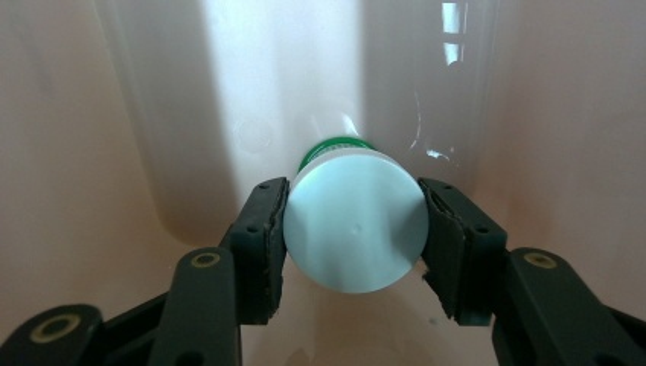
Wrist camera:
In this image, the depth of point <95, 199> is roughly 139 millimetres.
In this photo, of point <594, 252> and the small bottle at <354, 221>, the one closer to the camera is the small bottle at <354, 221>.
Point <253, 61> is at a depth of 125 millimetres.
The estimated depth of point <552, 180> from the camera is 154 millimetres.
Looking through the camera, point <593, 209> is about 162 millimetres away.
